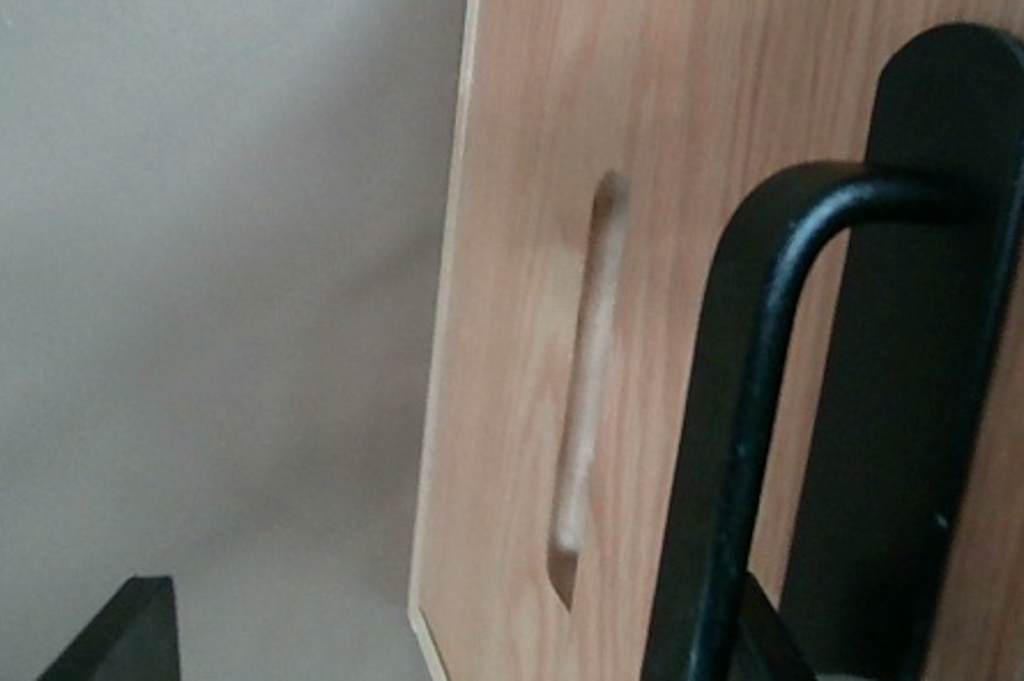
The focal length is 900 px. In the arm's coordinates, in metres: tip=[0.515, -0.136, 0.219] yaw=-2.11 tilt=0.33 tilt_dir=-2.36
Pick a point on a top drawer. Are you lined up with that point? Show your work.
Top drawer: pixel (746, 155)
Spot straight below the gripper: (300, 267)
Error right in the picture ≈ 0.069 m
Error up in the picture ≈ 0.067 m
Picture right, in the arm's axes = (cos(yaw), sin(yaw)) = (cos(-2.11), sin(-2.11)) = (-0.513, -0.858)
Picture up, in the arm's axes = (-sin(yaw), cos(yaw)) = (0.858, -0.513)
Move = error right · picture right + error up · picture up = 0.069 · (-0.513, -0.858) + 0.067 · (0.858, -0.513) = (0.022, -0.094) m
Target = tip + move = (0.515, -0.136) + (0.022, -0.094) = (0.537, -0.230) m
Length of the move = √(0.022² + (-0.094)²) = 0.097 m
Lined up (within 0.02 m)? 0.097 ≥ 0.02, so no
